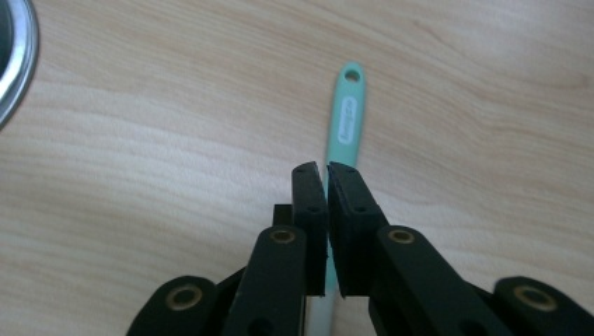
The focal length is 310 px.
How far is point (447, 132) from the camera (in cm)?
15.2
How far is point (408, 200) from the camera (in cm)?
14.3
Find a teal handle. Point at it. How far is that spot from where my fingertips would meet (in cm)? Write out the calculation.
Where the fingertips would meet: at (320, 185), depth ≈ 11.2 cm
Teal handle: at (349, 91), depth ≈ 14.9 cm
Ahead = object depth - fingertip depth = 14.9 - 11.2 = 3.7 cm
Right of the fingertips ≈ 1.7 cm
Down from the fingertips ≈ -4.4 cm
Total distance = √(ahead² + right² + down²) = √(3.7² + 1.7² + (-4.4)²) = 6.0 cm
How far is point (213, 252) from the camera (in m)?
0.13
